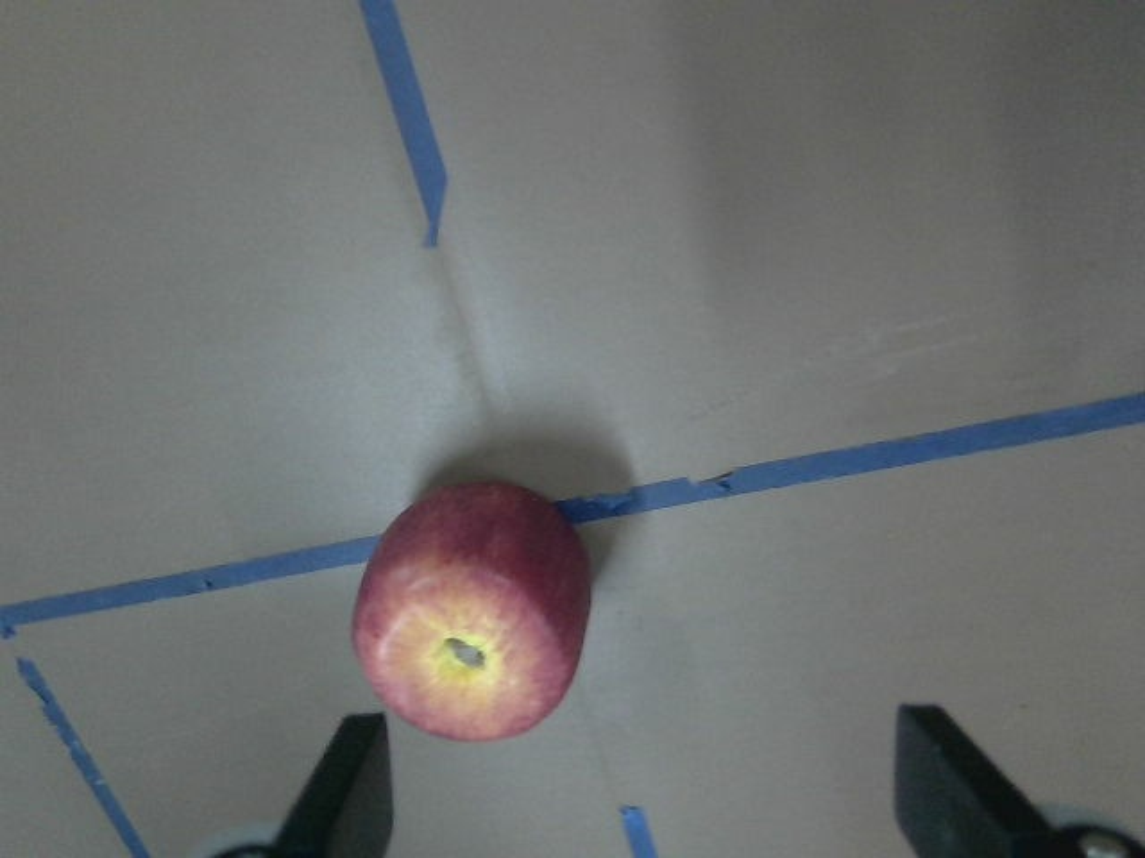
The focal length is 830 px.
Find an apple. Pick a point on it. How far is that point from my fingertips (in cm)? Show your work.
Where the fingertips would meet: at (637, 728), depth ≈ 16.0 cm
Apple: at (471, 608), depth ≈ 23.6 cm
Ahead = object depth - fingertip depth = 23.6 - 16.0 = 7.6 cm
Right of the fingertips ≈ -4.1 cm
Down from the fingertips ≈ -0.7 cm
Distance = √(ahead² + right² + down²) = √(7.6² + (-4.1)² + (-0.7)²) = 8.7 cm
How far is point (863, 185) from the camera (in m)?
0.235
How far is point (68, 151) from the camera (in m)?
0.260
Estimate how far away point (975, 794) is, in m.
0.115
